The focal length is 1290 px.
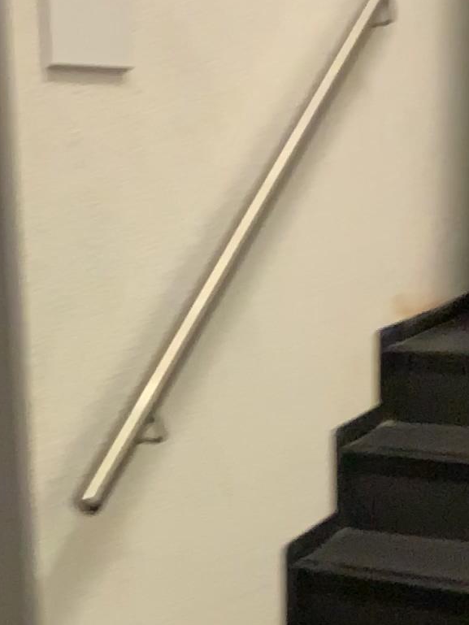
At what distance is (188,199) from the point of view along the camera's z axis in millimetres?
2085

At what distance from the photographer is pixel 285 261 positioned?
8.06ft

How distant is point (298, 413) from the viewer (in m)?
2.57

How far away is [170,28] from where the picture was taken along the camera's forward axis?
6.60 feet

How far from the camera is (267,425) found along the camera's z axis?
243 cm

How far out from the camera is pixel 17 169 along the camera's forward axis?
5.33 ft

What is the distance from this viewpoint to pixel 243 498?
233 cm

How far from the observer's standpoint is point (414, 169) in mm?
3165

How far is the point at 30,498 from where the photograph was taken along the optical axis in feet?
5.54
